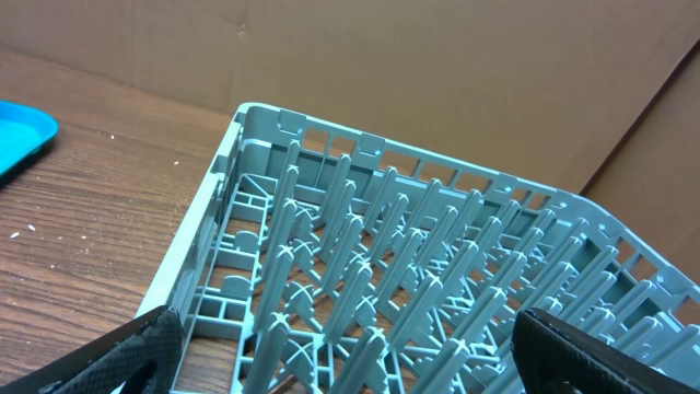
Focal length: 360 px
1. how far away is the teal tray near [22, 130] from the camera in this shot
~37.4 centimeters
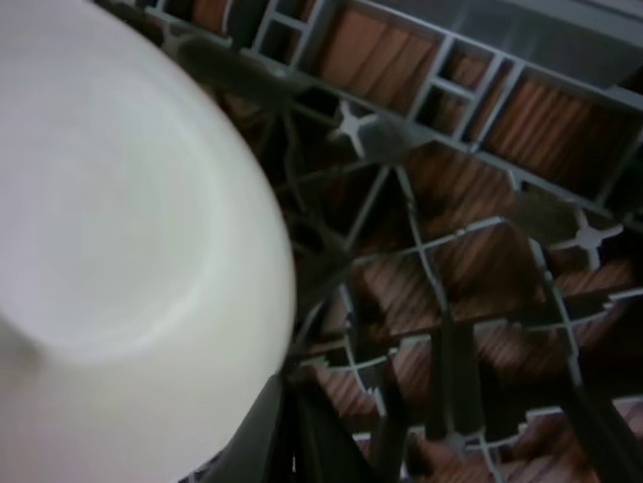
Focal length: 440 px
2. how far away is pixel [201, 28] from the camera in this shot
~20.5 centimeters
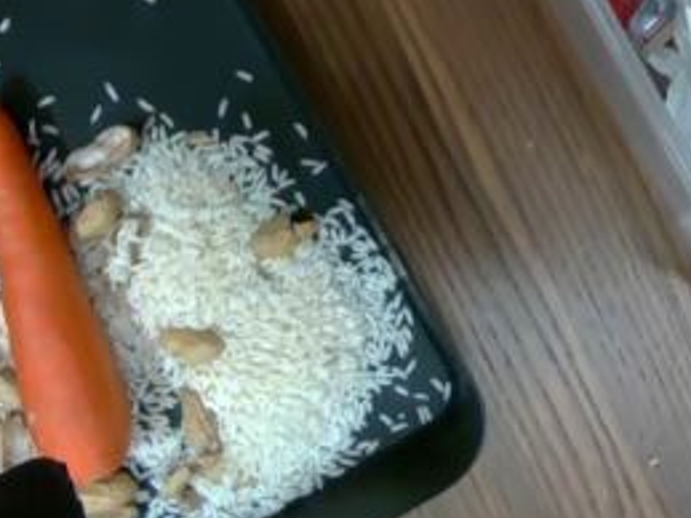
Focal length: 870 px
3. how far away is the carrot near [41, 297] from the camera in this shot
~30.5 centimeters
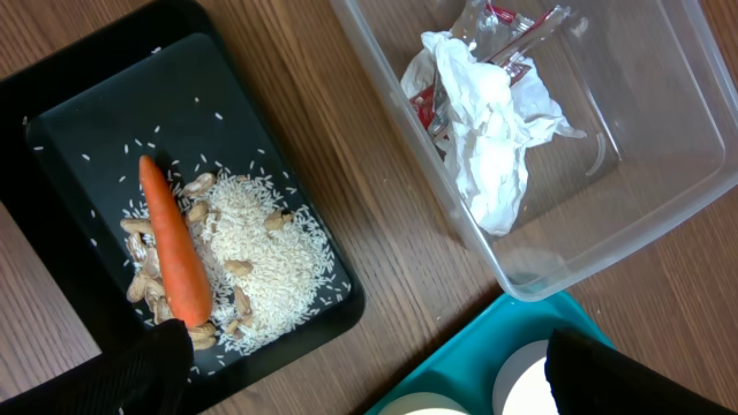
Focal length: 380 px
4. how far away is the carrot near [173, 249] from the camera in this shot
~27.9 centimeters
